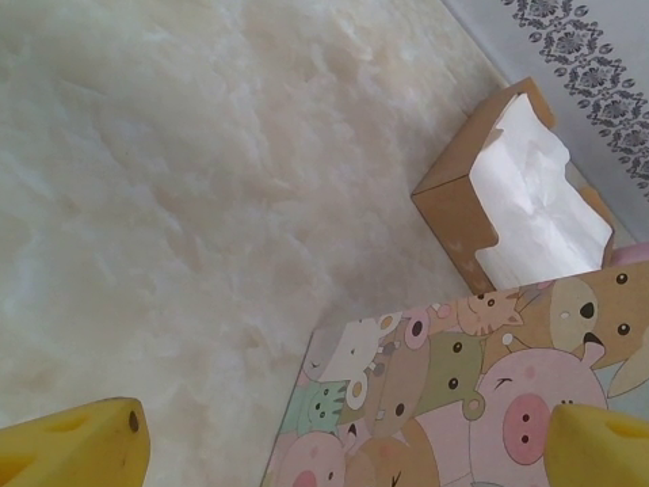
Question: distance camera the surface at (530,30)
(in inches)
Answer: The camera is 24.1 inches from the surface at (530,30).

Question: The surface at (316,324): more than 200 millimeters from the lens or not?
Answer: yes

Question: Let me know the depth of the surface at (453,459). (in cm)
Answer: Maybe 21.5 centimeters.

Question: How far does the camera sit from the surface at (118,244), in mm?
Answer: 278 millimeters or so.

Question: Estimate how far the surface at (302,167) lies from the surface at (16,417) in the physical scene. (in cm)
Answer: Straight line: 22.5 centimeters.

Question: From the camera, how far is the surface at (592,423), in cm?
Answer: Approximately 7.9 centimeters.

